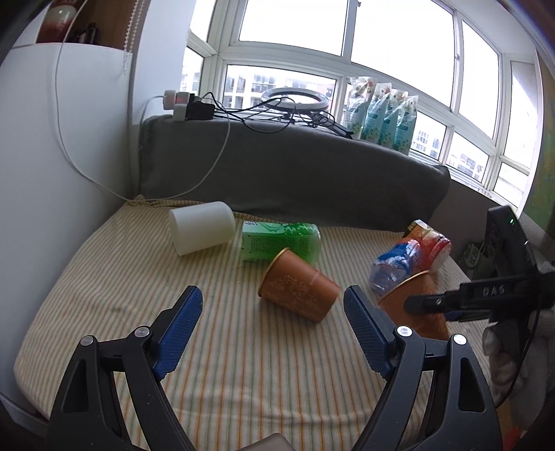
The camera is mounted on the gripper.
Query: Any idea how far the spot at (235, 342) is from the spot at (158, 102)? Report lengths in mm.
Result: 624 mm
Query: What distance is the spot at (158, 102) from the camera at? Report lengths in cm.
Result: 46.5 cm
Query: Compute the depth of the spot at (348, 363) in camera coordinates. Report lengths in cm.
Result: 19.7 cm
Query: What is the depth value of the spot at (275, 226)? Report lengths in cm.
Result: 32.0 cm
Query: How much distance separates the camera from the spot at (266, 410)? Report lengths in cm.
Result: 14.4 cm
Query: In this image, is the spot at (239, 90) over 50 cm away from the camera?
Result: yep
